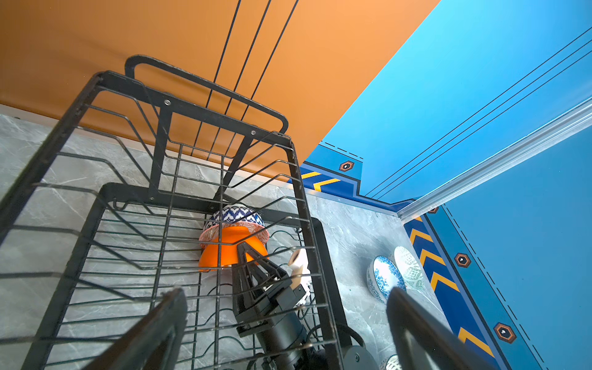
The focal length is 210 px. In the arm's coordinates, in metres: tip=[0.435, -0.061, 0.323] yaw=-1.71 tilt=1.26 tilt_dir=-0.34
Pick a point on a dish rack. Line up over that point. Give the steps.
Dish rack: at (118, 225)
Going straight down, the gripper lands at: (171, 358)
Gap right in the picture ≈ -0.135 m
Gap up in the picture ≈ 0.156 m
Picture right, in the arm's axes = (cos(yaw), sin(yaw)) = (cos(-1.71), sin(-1.71)) = (-0.139, -0.990)
Picture up, in the arm's axes = (-sin(yaw), cos(yaw)) = (0.990, -0.139)
Move = gap right × picture right + gap up × picture up = -0.135 × (-0.139, -0.990) + 0.156 × (0.990, -0.139) = (0.173, 0.112) m
Target = tip + move = (0.435, -0.061) + (0.173, 0.112) = (0.608, 0.051) m
Distance to move = √(0.173² + 0.112²) = 0.206 m
Lined up already (within 0.02 m)? 0.206 ≥ 0.02, so no
